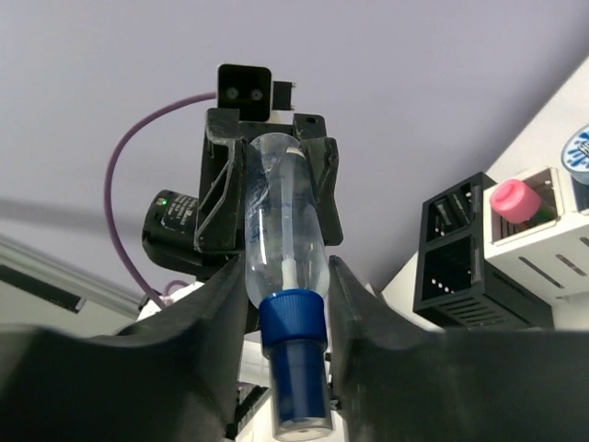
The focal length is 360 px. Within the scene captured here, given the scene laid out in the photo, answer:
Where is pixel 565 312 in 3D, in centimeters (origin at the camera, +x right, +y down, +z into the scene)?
(31.7, 11.4, 43.1)

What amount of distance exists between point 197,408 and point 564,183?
1.386 ft

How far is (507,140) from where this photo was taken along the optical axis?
70.3 centimetres

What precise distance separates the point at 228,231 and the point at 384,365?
0.144 meters

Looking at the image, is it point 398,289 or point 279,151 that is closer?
point 279,151

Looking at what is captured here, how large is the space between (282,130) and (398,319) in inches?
7.62

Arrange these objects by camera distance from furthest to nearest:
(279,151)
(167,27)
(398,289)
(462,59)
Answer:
(398,289) > (462,59) > (167,27) > (279,151)

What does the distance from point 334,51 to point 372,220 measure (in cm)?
33.5

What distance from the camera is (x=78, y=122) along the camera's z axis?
0.647 m

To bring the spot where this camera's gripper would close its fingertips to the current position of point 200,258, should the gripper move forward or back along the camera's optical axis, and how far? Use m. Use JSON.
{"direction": "forward", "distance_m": 0.149}

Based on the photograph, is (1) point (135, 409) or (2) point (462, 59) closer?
(1) point (135, 409)

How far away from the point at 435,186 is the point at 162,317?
2.367 feet

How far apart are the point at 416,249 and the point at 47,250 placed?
2.569ft

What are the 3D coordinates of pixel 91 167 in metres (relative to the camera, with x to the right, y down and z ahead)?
(-0.402, -0.098, 0.682)

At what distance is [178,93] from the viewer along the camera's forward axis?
2.090 ft

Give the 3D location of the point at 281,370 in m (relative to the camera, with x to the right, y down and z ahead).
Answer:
(-0.006, 0.043, 0.102)

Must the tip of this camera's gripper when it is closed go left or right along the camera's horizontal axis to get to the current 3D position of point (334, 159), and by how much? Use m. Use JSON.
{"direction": "right", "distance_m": 0.019}

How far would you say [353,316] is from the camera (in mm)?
85

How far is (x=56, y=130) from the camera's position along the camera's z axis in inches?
25.68

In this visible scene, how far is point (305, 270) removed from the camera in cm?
12.2

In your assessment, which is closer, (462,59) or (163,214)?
(163,214)

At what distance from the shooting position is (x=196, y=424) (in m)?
0.077

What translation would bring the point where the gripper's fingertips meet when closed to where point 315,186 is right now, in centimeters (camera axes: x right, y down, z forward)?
(1.1, -3.3, 1.2)

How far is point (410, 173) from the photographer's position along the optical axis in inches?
28.36

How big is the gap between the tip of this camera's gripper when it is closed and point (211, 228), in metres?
0.053

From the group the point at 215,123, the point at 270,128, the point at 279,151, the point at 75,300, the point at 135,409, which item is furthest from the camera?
the point at 75,300

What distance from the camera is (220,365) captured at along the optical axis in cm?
9.5
